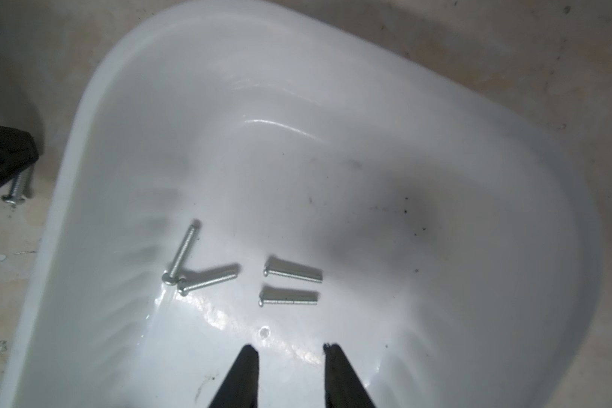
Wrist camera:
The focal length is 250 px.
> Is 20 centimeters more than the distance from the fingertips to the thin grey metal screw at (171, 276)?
yes
